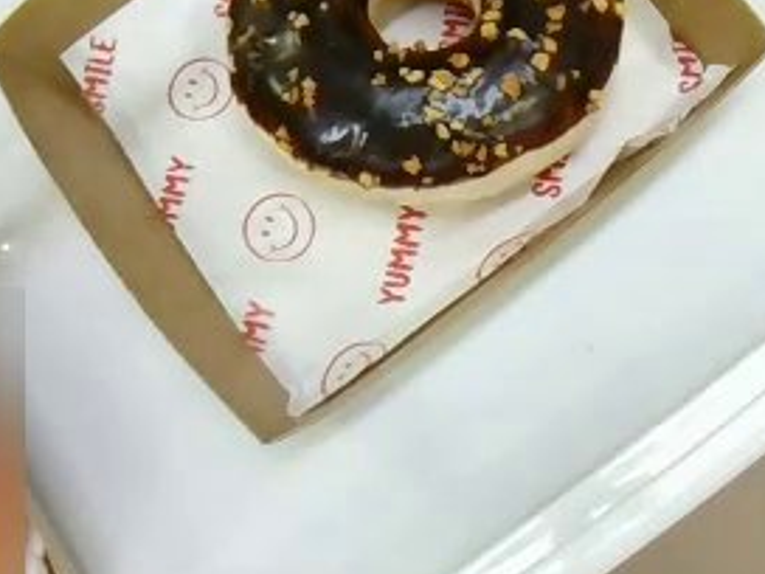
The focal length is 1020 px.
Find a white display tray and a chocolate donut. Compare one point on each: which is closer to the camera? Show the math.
White display tray: pixel (518, 454), depth ≈ 22.8 cm
Chocolate donut: pixel (454, 122), depth ≈ 20.7 cm
Compare the depths: 20.7 < 22.8
Closer: chocolate donut
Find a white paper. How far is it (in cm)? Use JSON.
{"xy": [330, 271], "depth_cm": 24.2}
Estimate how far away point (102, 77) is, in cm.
26.1
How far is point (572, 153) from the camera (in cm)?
22.3
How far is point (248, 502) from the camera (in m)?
0.241
